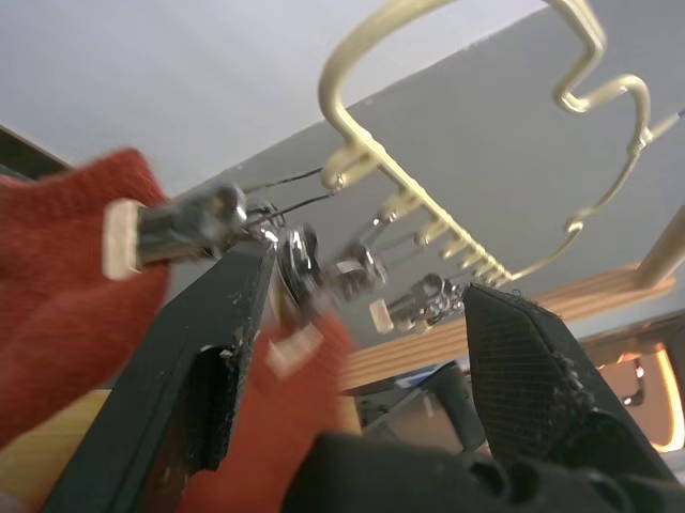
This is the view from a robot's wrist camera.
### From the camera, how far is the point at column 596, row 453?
That's 6.3 cm.

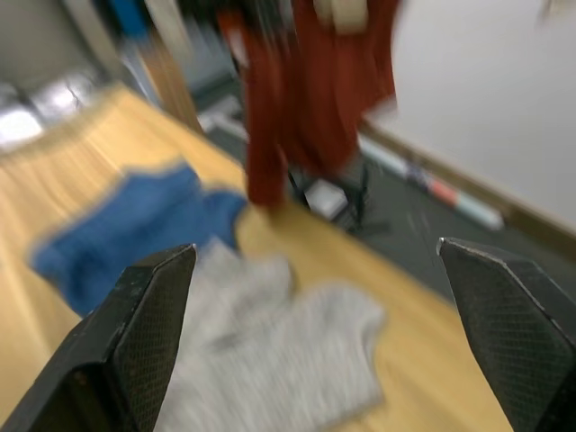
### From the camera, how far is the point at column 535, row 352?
That's 6.4 cm.

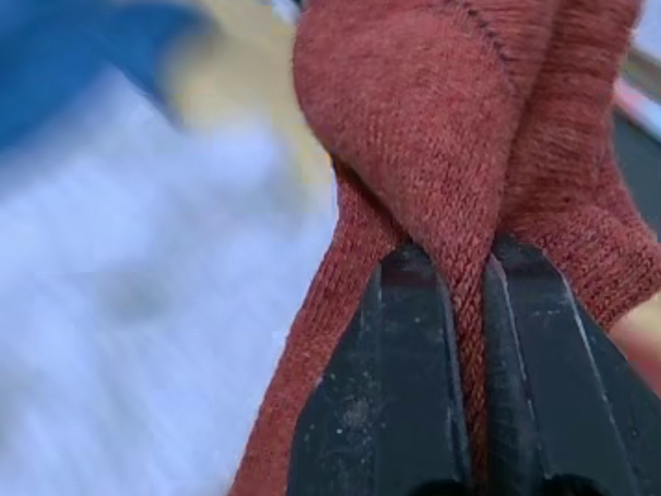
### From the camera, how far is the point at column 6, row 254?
That's 27.8 cm.

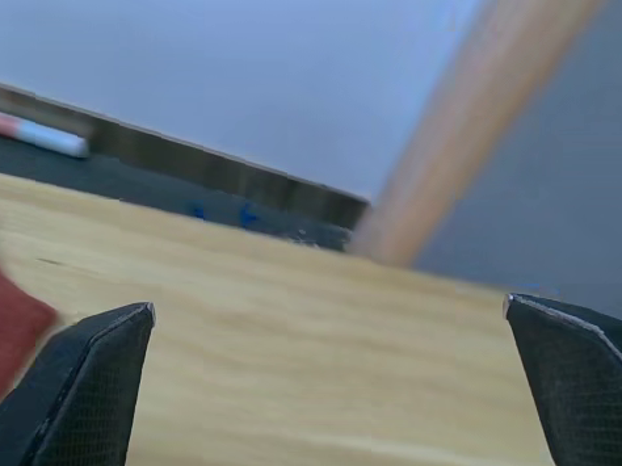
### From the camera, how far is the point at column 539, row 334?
That's 9.2 cm.

